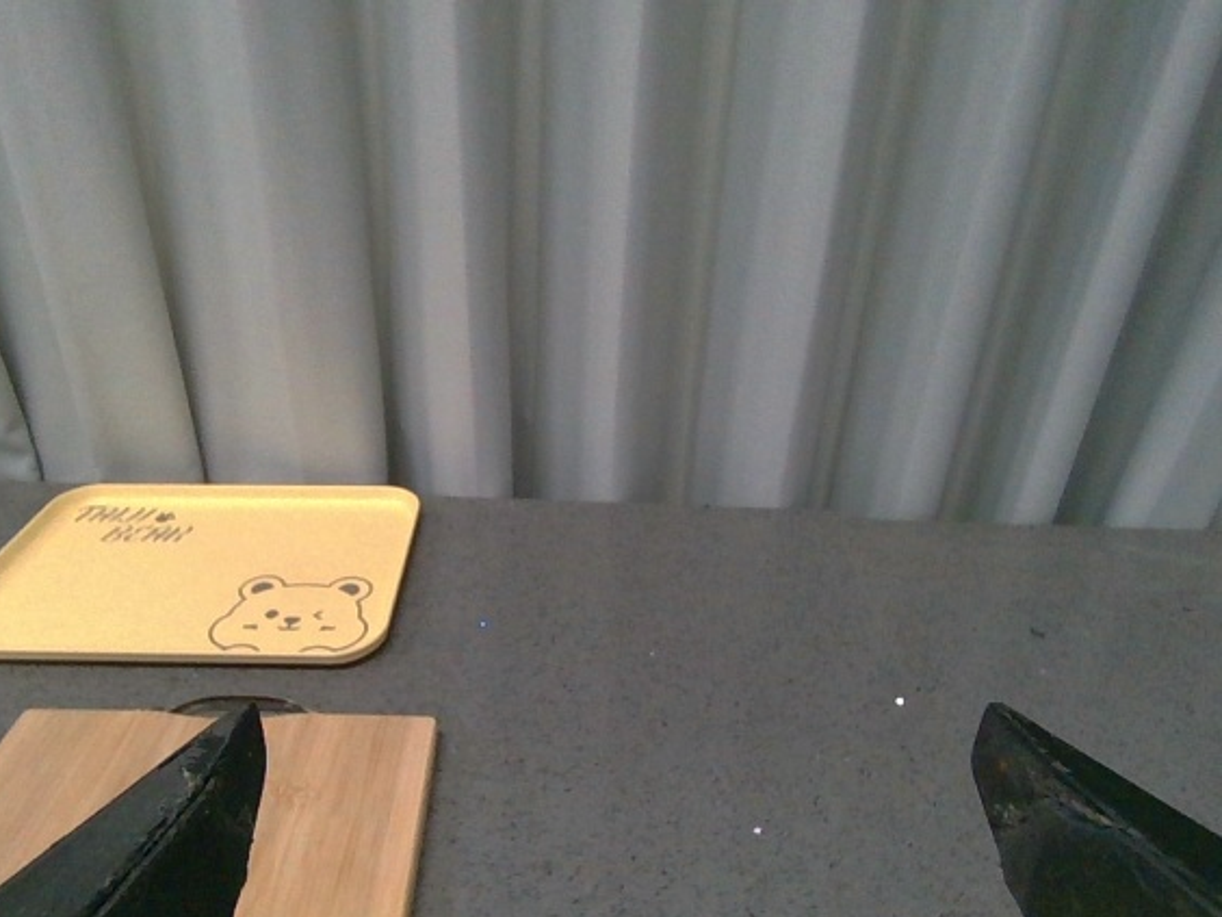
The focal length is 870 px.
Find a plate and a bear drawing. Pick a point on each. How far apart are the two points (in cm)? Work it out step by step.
Plate: at (126, 573), depth ~ 64.1 cm
Bear drawing: at (280, 616), depth ~ 59.2 cm
Offset in the image plane ~ 13.2 cm
Depth offset = 64.1 - 59.2 = 4.9 cm
Straight-line distance = sqrt(offset in the image plane**2 + depth offset**2) = sqrt(13.2**2 + 4.9**2) = 14.1 cm
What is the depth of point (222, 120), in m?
0.589
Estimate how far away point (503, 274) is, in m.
0.664
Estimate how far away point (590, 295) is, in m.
0.665
